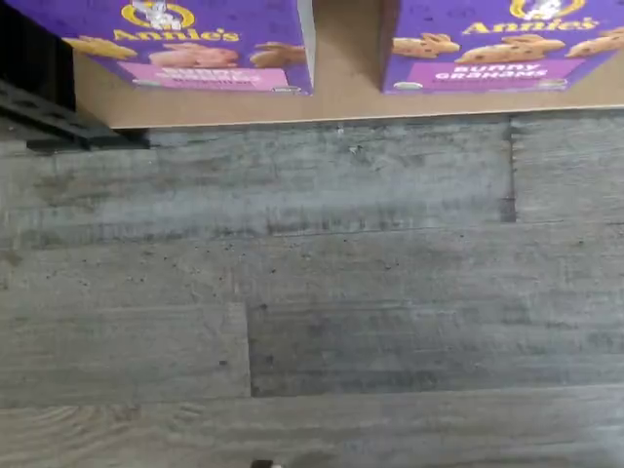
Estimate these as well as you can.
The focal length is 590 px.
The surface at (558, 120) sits 513 mm from the camera.
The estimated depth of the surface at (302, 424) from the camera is 523 mm.
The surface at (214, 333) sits 527 mm from the camera.
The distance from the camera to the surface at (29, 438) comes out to 537 mm.
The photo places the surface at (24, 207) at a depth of 538 mm.
